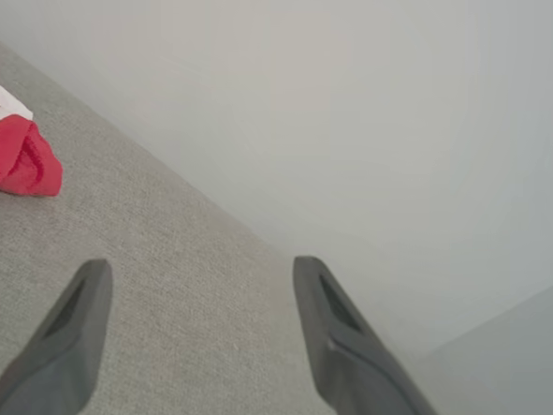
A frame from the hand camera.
Could you tell me how far apart the surface at [528, 325] and the surface at [243, 196] really are? Reply in plain English.
Answer: Between the surface at [528, 325] and the surface at [243, 196], the distance is 54.2 cm.
How far from the surface at [211, 8] is the surface at [101, 167]? Reply in plain English.
Answer: Measured point to point, the surface at [101, 167] and the surface at [211, 8] are 26.2 cm apart.
From the camera's point of view, which is nearer: the surface at [298, 81] or the surface at [101, 167]? Reply in plain English.
Answer: Looking at the surface at [298, 81] and the surface at [101, 167], what sits nearer the lens is the surface at [101, 167].
Is the distance from the camera to the surface at [528, 325] smaller than the distance from the camera to the surface at [492, 25]? (yes/no)
Answer: No.
How much is the distance from the surface at [168, 63] to the surface at [492, 25]? Reply in plain English.
Answer: The segment joining the surface at [168, 63] and the surface at [492, 25] has a length of 36.4 cm.
The surface at [211, 8] or the surface at [243, 196], which one's closer? Reply in plain English.
Answer: Measured from the camera, the closer of the surface at [243, 196] and the surface at [211, 8] is the surface at [211, 8].
Please report the distance between the lens and the surface at [168, 63]. Reply in plain English.
Answer: The photo places the surface at [168, 63] at a depth of 51.8 cm.
